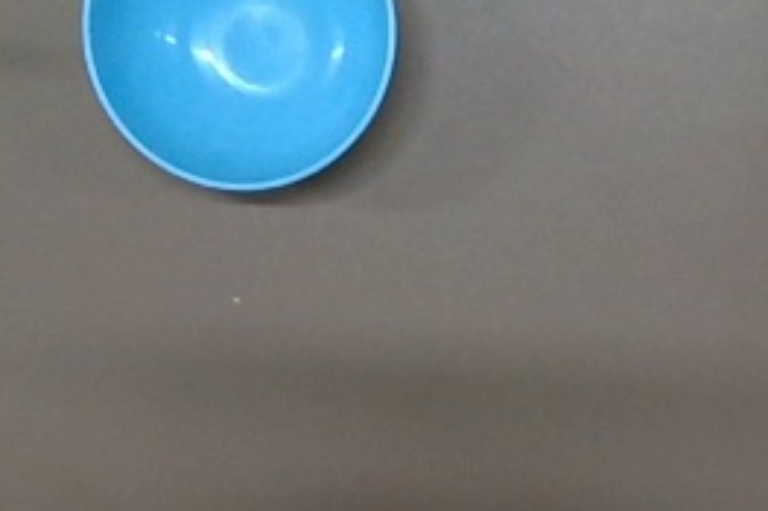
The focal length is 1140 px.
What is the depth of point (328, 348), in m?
0.554
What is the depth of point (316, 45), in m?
0.521
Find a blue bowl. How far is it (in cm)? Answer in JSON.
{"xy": [240, 30], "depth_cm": 52.1}
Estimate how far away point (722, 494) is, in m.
0.557
